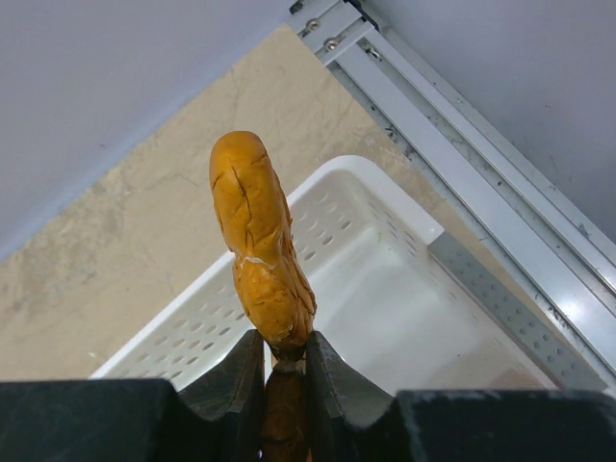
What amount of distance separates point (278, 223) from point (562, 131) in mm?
201

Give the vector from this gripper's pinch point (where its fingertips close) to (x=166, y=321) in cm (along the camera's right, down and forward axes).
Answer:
(-6.6, 0.9, 6.8)

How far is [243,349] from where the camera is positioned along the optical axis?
0.377ft

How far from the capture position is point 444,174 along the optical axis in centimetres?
29.3

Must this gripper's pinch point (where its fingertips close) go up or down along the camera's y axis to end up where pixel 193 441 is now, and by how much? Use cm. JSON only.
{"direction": "up", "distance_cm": 1.6}

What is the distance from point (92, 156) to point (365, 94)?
24.9cm

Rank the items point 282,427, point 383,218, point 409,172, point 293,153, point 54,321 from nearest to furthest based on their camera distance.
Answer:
1. point 282,427
2. point 383,218
3. point 409,172
4. point 293,153
5. point 54,321

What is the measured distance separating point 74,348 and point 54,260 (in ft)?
0.29

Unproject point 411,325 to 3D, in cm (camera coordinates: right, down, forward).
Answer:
(6.2, 5.7, 25.4)

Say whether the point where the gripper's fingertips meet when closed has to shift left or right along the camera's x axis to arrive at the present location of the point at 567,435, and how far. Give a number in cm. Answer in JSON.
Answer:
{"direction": "right", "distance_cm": 2.7}

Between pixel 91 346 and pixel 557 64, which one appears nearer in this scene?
pixel 557 64

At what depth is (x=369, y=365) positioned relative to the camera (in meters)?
0.26

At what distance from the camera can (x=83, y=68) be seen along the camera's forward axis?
1.012 feet

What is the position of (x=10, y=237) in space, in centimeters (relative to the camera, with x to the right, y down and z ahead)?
(-29.0, 0.6, 39.2)

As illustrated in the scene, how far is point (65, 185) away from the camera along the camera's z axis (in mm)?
382

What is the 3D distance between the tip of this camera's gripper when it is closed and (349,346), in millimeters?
126

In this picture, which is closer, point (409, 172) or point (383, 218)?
point (383, 218)

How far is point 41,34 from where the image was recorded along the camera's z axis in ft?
0.90

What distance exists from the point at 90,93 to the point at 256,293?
0.980ft

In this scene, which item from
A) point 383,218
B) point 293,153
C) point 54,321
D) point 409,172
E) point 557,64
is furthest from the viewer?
point 54,321

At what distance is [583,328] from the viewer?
0.792ft

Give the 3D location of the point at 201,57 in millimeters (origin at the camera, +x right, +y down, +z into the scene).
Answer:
(-91, -148, 354)

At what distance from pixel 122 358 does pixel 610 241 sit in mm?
292

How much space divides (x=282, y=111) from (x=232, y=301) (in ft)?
0.55

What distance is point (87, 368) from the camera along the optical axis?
12.82 inches

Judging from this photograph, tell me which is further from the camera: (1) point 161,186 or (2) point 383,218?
(1) point 161,186

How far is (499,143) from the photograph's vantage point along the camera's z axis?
294 mm
